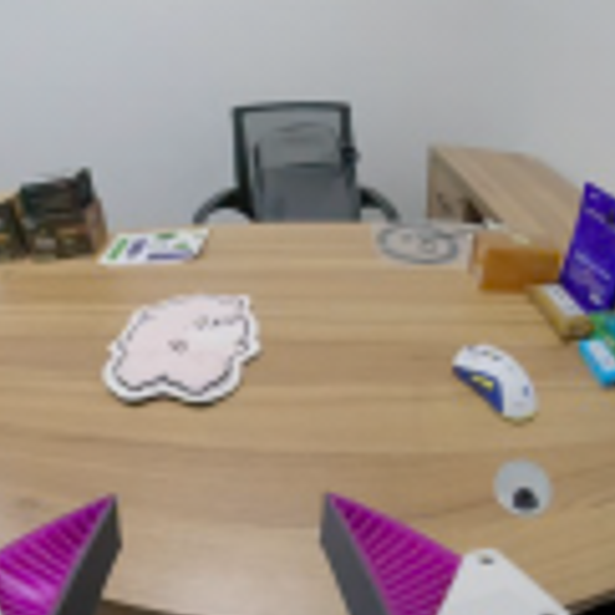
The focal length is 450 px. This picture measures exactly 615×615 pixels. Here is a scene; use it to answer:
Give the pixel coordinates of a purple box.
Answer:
[597, 246]

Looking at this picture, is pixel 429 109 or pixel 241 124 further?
pixel 429 109

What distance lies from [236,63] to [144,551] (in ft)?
5.93

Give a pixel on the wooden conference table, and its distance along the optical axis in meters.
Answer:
(251, 449), 0.421 meters

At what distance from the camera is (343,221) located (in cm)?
138.0

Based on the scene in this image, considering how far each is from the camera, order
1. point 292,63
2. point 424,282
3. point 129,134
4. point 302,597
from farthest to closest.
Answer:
1. point 129,134
2. point 292,63
3. point 424,282
4. point 302,597

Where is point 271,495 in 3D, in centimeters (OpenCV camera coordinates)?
(-2.7, 16.9, 37.7)

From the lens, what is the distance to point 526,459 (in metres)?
0.40

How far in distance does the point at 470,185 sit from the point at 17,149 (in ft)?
6.62

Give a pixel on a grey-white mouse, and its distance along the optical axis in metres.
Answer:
(495, 378), 0.462 metres

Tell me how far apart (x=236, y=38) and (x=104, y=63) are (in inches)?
23.47

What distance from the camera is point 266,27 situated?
155.7cm

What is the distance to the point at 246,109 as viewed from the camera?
1.48 meters

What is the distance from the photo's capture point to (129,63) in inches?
63.35

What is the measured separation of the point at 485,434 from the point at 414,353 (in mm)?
149

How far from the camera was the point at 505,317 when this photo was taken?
0.61 meters

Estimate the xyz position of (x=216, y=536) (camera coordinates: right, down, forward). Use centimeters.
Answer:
(-7.0, 19.5, 33.8)

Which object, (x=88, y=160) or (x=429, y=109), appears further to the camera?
(x=88, y=160)

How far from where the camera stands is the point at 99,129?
5.791 ft

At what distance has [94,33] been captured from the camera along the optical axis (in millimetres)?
1508
